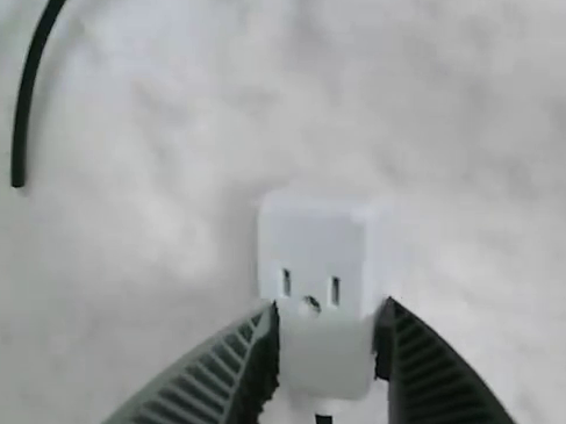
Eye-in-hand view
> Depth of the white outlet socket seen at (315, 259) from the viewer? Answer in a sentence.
The distance between the camera and the white outlet socket seen at (315, 259) comes out to 0.114 m.
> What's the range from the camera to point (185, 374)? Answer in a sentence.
Measured from the camera, point (185, 374) is 0.103 m away.
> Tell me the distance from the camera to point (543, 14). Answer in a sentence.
Along the camera's viewing axis, point (543, 14) is 0.107 m out.
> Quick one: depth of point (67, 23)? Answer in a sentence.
Looking through the camera, point (67, 23) is about 0.117 m away.
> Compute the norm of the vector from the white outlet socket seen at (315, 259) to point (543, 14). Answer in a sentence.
The Euclidean distance from the white outlet socket seen at (315, 259) to point (543, 14) measures 0.069 m.
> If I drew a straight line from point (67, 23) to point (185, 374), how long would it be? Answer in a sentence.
distance from point (67, 23) to point (185, 374) is roughly 0.078 m
